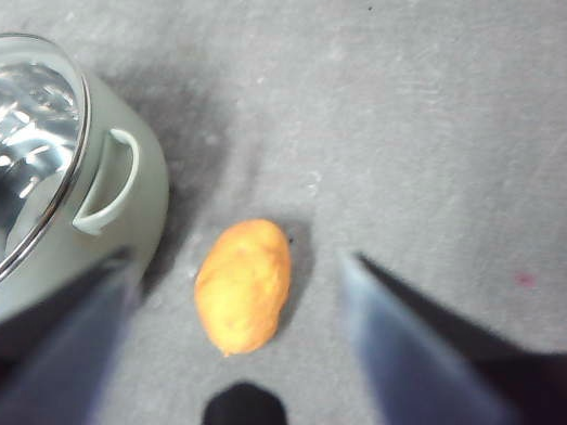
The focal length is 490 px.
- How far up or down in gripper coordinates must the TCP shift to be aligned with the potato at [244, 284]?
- Down 12.1 centimetres.
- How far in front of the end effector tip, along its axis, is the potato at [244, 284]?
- 15.9 centimetres.
